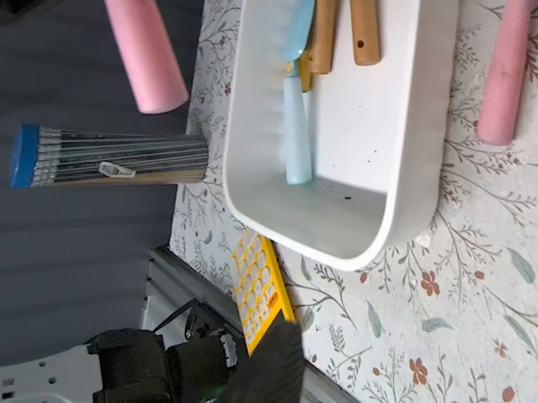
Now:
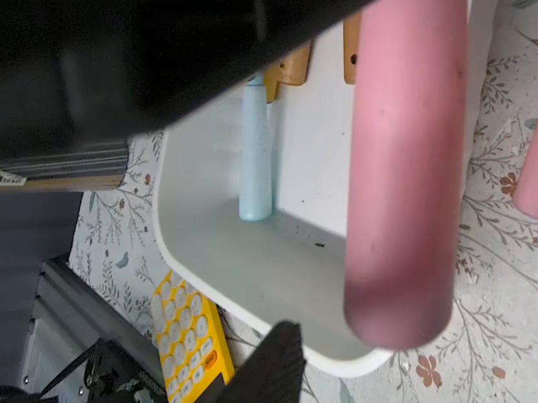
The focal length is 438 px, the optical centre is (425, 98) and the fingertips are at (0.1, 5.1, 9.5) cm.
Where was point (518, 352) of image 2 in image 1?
[493, 256]
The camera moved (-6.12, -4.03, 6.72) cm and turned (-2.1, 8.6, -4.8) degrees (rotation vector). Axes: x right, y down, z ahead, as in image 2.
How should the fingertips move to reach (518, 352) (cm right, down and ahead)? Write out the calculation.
Match in image 1: (493, 256)
Lens distortion: small
With the camera's turn undone = (493, 256) rotated by (2.1, -8.6, 4.8) degrees = (414, 239)
Parallax in y = 239 - 352 = -113 px
Pixels from centre = 239 - 98 = 141 px
Depth = (focal length * move down - pixels from centre * move ahead) / parallax = (438 * (-4.03) - 141 * 6.72) / (-113) = (-1765.14 - 947.52) / (-113) = -2712.66 / (-113) = 24.0 cm
Right of the camera: about 5.1 cm
Down from the camera: about 13.0 cm
From the fingertips = (right, down, depth) - fingertips = (5.1, 13.0, 24.0) - (0.1, 5.1, 9.5) = (5.0, 7.9, 14.5) cm
Between the fingers? no
